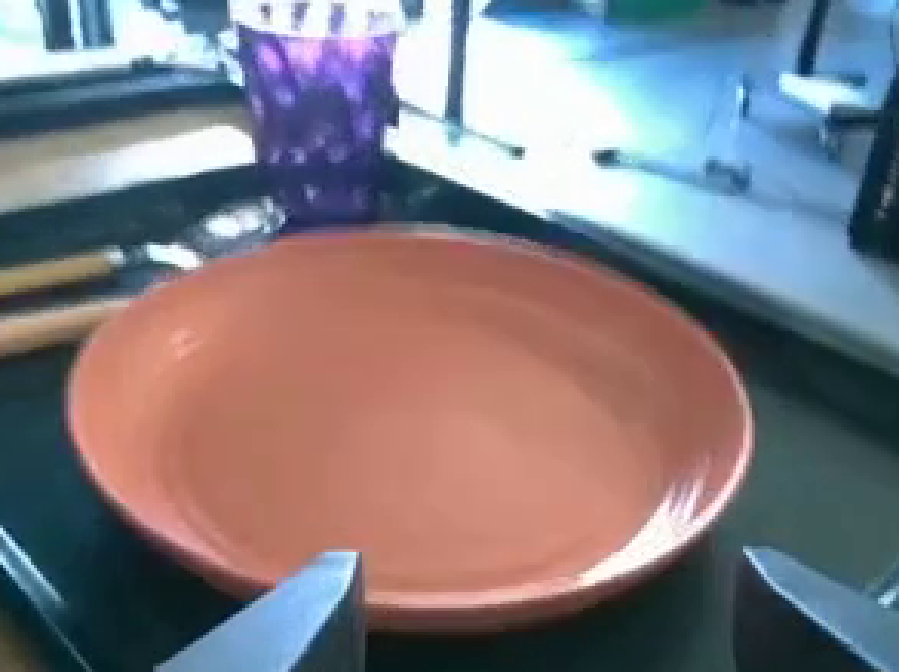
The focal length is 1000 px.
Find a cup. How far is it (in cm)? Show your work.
Location: (314, 38)
Edge pixels: (250, 107), (397, 107)
Size in the image = 397 − 250 = 147 px
Real size ≈ 8.1 cm
Distance = focal length × real size ÷ size in the image = 1000 × 8.1 ÷ 147 = 55.1 cm
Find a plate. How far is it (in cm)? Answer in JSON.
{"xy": [418, 397], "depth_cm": 42.0}
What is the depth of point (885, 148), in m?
2.776
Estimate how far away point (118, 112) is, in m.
0.720
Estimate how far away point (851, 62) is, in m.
4.107
